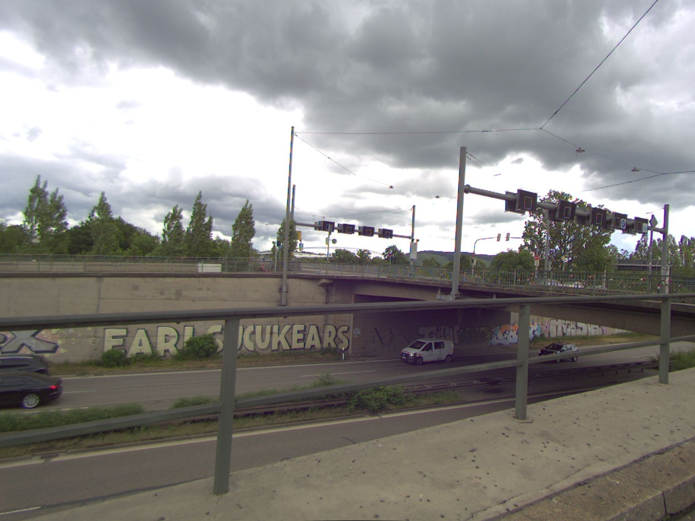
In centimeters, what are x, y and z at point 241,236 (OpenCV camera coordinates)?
(-1109, -243, 4508)

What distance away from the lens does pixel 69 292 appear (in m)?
28.5

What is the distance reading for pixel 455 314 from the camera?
1767 inches

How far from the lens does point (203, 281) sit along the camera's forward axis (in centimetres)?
3253

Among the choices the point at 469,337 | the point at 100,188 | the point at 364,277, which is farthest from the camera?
the point at 469,337

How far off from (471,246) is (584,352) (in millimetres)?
21475

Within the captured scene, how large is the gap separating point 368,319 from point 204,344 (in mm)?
14499

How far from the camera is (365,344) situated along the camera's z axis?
128 ft

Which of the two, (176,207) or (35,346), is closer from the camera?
(35,346)

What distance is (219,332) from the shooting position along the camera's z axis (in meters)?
33.1

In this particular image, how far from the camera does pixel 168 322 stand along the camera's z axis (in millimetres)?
31373

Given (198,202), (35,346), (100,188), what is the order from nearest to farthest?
(35,346) → (100,188) → (198,202)

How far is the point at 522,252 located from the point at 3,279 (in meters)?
68.4

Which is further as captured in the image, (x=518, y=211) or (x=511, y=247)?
(x=511, y=247)

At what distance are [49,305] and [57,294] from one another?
774mm

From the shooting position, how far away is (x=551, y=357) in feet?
130

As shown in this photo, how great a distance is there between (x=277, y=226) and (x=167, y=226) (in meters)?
11.4

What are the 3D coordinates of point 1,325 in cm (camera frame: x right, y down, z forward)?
(-2121, 385, 2682)

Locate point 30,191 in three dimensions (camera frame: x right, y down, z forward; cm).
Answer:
(-2639, -556, 3642)

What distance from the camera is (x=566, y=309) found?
20.6 metres

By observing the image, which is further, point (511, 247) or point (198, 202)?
point (511, 247)

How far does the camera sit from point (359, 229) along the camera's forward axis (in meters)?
59.9

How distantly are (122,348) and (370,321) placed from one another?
65.8 ft
